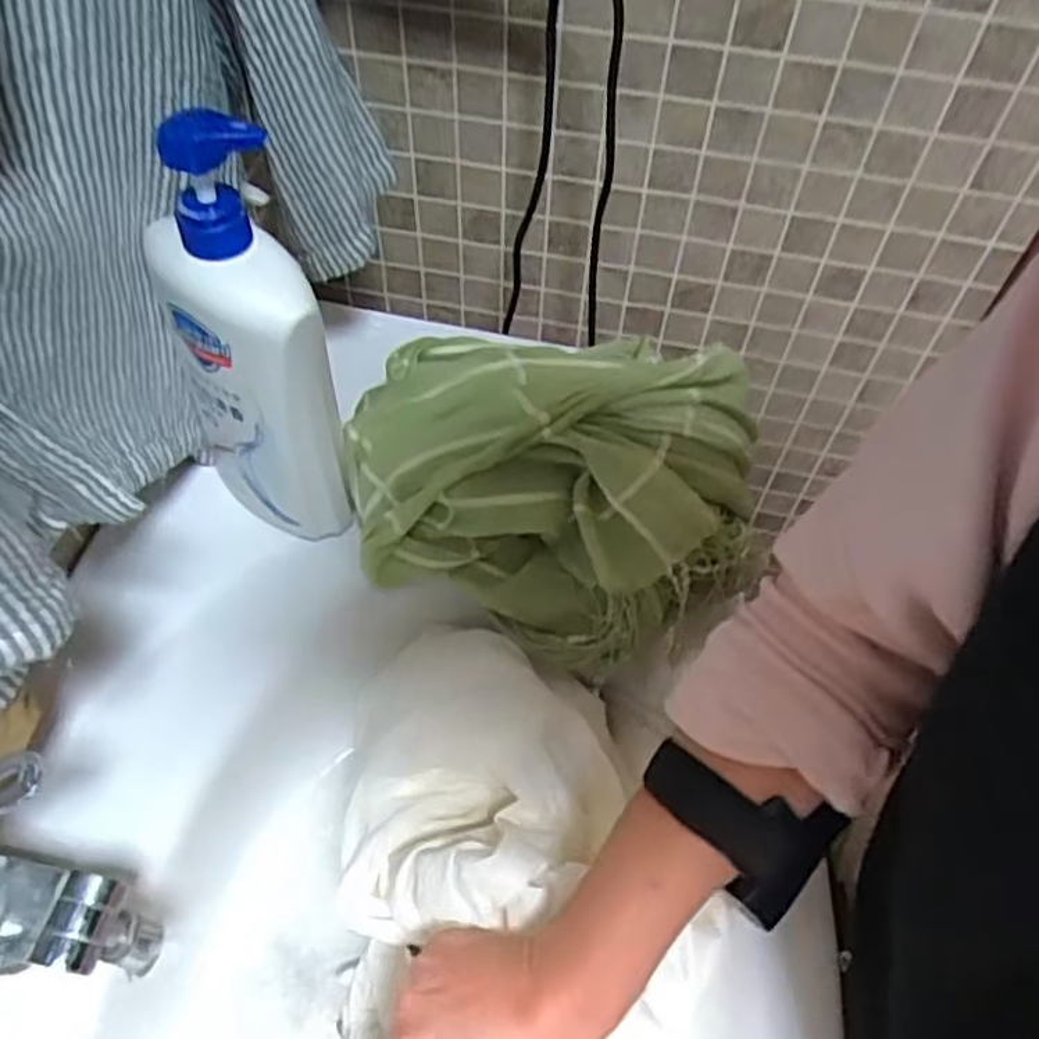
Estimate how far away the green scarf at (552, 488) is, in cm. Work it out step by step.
Endpoints: (353, 504), (752, 504)
Real size ≈ 25.9 cm
Size in the image = 752 − 353 = 399 px
Focal length ≈ 830 px
Distance from the camera = focal length × real size / size in the image = 830 × 25.9 / 399 = 53.9 cm
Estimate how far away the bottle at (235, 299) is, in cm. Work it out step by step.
Endpoints: (182, 110), (313, 541)
Real size ≈ 26.4 cm
Size in the image = √((313 − 182)² + (541 − 110)²) = 450 px
Distance from the camera = focal length × real size / size in the image = 830 × 26.4 / 450 = 48.7 cm
